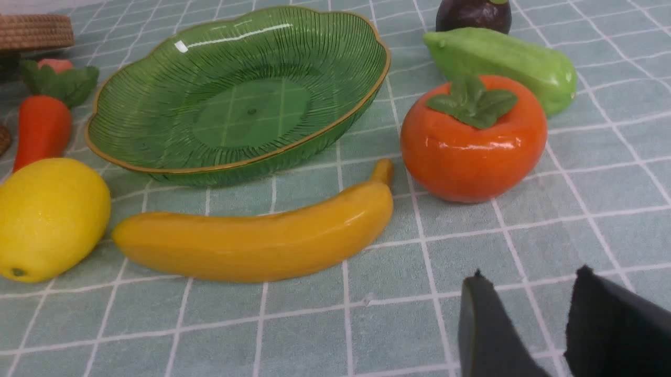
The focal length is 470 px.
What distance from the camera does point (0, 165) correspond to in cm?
42.7

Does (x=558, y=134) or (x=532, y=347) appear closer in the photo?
(x=532, y=347)

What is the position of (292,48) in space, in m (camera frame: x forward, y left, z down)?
(0.464, 0.052, -0.145)

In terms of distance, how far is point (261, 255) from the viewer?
0.26 m

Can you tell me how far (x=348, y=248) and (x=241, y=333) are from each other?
2.92 inches

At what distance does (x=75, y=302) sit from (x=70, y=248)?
0.03m

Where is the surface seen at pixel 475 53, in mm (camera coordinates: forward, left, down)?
(353, -96, -106)

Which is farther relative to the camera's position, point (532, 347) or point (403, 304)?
point (403, 304)

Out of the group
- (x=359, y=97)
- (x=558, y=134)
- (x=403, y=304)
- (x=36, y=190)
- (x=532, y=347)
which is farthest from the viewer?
(x=359, y=97)

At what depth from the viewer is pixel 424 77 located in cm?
41.2

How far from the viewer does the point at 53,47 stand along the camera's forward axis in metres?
0.52

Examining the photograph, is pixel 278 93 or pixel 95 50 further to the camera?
pixel 95 50

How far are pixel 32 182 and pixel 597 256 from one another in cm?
32.8

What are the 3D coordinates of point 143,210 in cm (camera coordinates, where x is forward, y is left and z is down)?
(34.6, 14.7, 1.0)

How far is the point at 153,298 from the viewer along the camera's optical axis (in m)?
0.29

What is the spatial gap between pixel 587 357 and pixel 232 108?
38.0cm

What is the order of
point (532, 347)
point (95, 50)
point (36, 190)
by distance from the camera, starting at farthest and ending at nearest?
1. point (95, 50)
2. point (36, 190)
3. point (532, 347)

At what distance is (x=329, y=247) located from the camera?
0.26 meters

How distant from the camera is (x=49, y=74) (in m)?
0.46

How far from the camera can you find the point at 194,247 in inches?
10.63

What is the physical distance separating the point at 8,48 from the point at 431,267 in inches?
18.55

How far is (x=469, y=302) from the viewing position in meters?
0.10

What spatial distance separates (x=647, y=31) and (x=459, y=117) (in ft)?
0.81
